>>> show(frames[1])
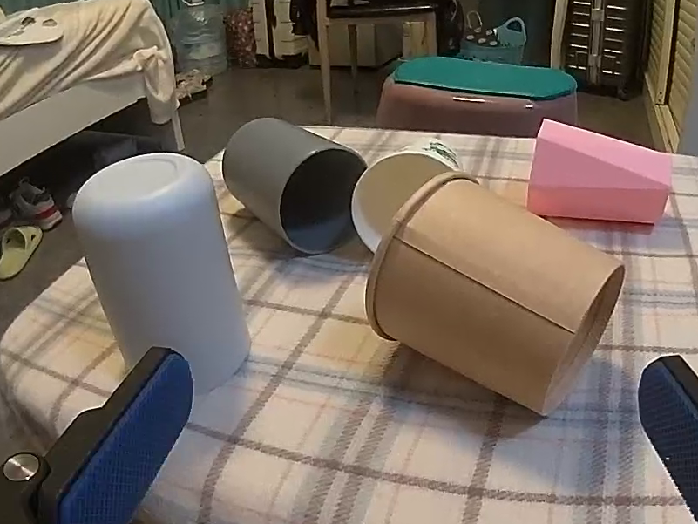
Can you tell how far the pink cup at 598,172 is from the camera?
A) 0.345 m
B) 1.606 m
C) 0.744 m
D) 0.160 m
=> A) 0.345 m
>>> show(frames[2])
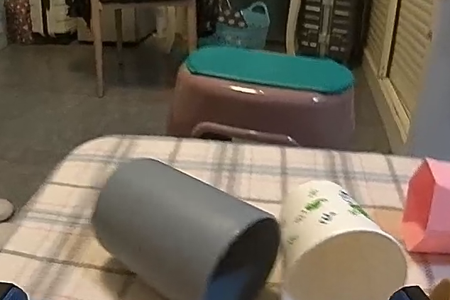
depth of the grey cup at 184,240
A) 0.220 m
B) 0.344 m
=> A) 0.220 m
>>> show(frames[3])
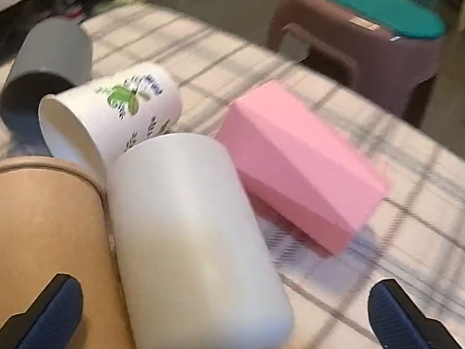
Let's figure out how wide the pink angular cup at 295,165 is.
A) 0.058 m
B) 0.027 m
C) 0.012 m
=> A) 0.058 m
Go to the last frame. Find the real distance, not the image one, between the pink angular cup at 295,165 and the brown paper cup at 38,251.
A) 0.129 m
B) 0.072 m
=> A) 0.129 m
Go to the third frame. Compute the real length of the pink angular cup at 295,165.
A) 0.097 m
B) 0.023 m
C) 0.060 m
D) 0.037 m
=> A) 0.097 m
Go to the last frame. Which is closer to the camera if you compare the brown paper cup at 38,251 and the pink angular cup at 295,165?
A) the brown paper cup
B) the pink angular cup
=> A) the brown paper cup
